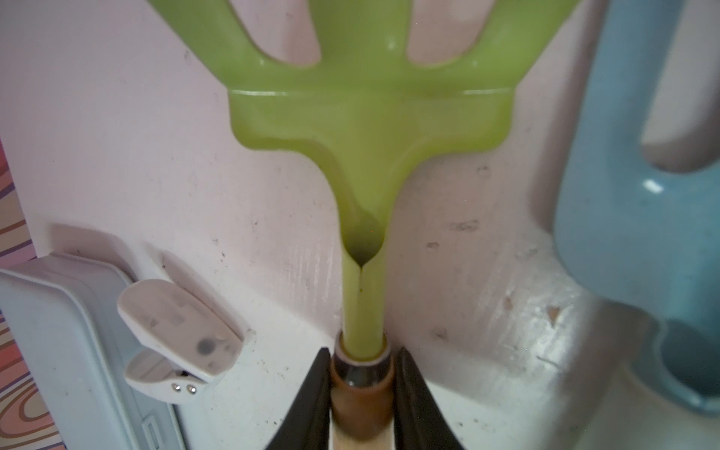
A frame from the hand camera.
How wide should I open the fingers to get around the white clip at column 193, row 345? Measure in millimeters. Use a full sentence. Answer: The span of the white clip at column 193, row 345 from edge to edge is 55 millimeters.
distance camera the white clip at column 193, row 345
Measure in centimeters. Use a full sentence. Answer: The camera sees the white clip at column 193, row 345 at a depth of 11.4 centimeters.
